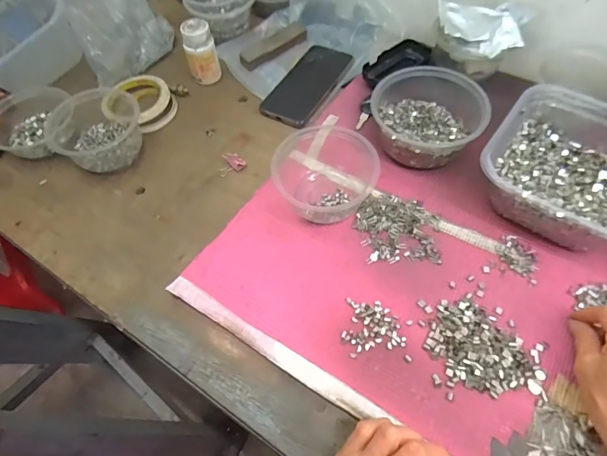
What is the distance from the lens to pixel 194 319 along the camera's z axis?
1.423 ft

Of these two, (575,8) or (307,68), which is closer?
(575,8)

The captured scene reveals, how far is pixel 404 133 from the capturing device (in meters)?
0.498

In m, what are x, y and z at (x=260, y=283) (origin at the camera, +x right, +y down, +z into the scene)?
(-0.046, 0.059, 0.441)

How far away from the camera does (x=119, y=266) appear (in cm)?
47.0

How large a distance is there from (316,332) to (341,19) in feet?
1.702

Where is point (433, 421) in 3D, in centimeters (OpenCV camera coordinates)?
(11.5, 17.1, 36.5)

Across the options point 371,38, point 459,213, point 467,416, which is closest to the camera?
point 467,416

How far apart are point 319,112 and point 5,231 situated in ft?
1.394

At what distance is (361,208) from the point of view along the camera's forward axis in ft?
1.577

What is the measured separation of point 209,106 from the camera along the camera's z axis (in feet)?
1.988

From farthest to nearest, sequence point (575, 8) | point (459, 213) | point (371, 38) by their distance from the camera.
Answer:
point (371, 38) > point (575, 8) > point (459, 213)

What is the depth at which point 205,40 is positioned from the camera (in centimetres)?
58.2

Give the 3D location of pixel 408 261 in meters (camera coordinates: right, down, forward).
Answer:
(0.114, 0.036, 0.448)

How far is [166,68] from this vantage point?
0.645 m

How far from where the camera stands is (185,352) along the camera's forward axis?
0.416 metres

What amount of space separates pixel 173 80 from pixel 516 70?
0.499 meters

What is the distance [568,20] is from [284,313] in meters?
0.537

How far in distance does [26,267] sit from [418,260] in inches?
42.02

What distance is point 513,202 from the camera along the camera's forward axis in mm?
432

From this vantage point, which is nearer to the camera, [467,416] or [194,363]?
[467,416]

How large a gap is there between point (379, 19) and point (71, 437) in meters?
0.756

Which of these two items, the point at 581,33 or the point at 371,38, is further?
the point at 371,38
